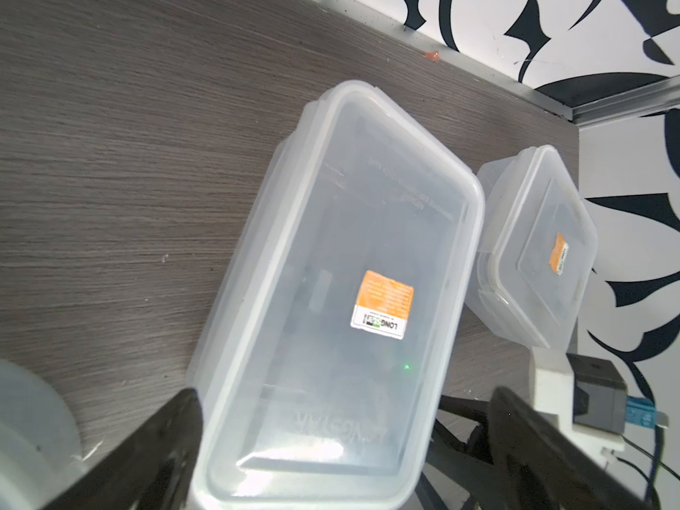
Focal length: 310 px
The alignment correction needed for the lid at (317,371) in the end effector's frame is 12 millimetres to the left and 49 millimetres down.
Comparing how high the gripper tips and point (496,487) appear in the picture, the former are higher.
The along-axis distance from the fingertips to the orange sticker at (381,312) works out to 81 millimetres.
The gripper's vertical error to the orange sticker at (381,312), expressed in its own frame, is 35 millimetres down.
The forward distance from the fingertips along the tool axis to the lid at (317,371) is 53 millimetres.
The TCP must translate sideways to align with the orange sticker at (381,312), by 25 millimetres to the right.
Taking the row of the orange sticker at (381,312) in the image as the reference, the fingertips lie below it.
